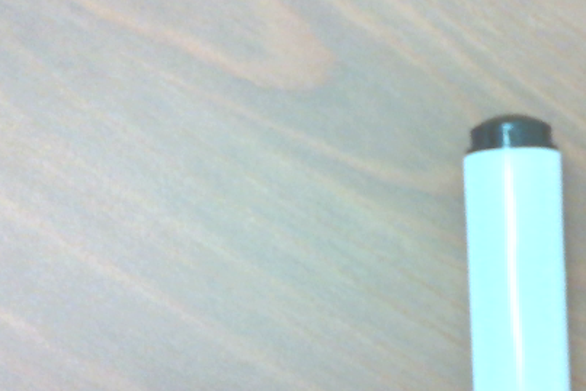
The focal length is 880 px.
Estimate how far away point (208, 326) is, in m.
0.141
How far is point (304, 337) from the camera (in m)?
0.141
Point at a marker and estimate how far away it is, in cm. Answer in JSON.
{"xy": [514, 189], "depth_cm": 12.9}
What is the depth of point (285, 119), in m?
0.142
